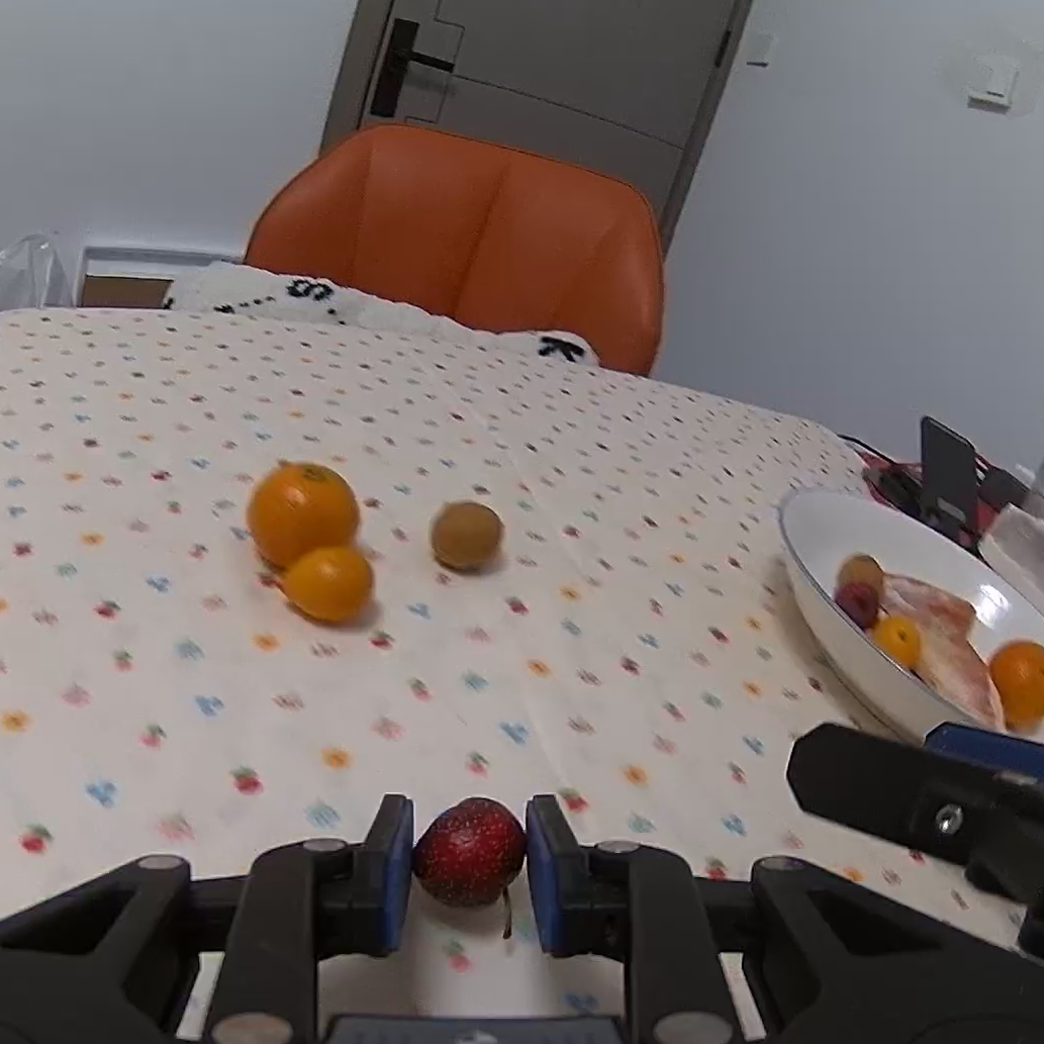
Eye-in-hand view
[INFO] the small orange at (330, 582) width (cm): 2.7
[INFO] grip width for the brown kiwi-like fruit at (467, 535) (cm): 2.7
[INFO] distance from camera to the brown kiwi-like fruit at (467, 535) (cm): 27.4
[INFO] more distant: the orange chair at (472, 231) or the small dark red fruit at (469, 850): orange chair
